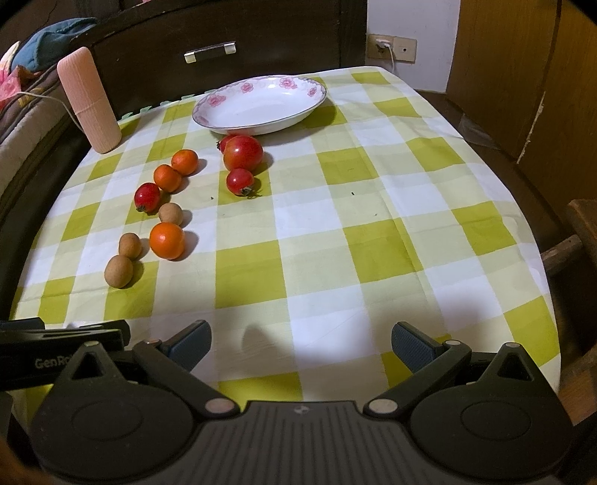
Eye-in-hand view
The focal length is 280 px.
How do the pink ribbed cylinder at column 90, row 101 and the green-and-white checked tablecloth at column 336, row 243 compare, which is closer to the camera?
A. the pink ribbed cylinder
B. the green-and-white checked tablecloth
B
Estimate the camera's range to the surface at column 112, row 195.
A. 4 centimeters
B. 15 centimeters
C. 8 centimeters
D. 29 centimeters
D
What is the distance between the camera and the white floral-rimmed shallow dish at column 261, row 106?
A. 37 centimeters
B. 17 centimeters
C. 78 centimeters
A
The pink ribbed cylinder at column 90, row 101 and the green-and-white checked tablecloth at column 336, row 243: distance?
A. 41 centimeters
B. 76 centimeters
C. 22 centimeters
A
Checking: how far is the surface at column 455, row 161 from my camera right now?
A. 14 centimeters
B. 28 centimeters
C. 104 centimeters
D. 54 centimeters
B
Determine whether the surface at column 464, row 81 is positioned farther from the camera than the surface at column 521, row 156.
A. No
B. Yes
B
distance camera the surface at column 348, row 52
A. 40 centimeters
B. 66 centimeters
A
